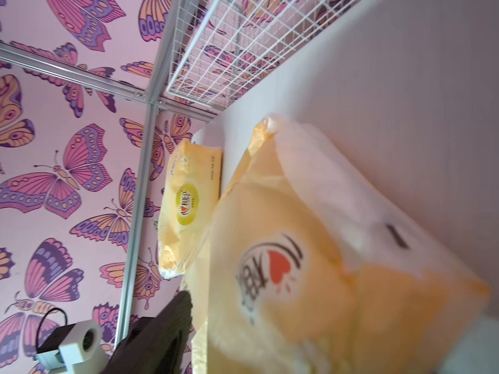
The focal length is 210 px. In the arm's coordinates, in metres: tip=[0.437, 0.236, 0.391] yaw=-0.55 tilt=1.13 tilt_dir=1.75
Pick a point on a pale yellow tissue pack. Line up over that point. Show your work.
Pale yellow tissue pack: pixel (192, 183)
Going straight down, the gripper lands at: (320, 294)
Gap right in the image: about -0.123 m
Gap up in the image: about 0.080 m
Image right, in the arm's axes = (cos(yaw), sin(yaw)) = (cos(-0.55), sin(-0.55)) = (0.853, -0.523)
Image up, in the arm's axes = (-sin(yaw), cos(yaw)) = (0.523, 0.853)
Move = gap right * image right + gap up * image up = -0.123 * (0.853, -0.523) + 0.080 * (0.523, 0.853) = (-0.063, 0.133) m
Goal = tip + move = (0.437, 0.236) + (-0.063, 0.133) = (0.374, 0.369) m
Length of the move = sqrt((-0.063)^2 + 0.133^2) = 0.147 m
Lined up to begin with (within 0.02 m)? 0.147 >= 0.02, so no
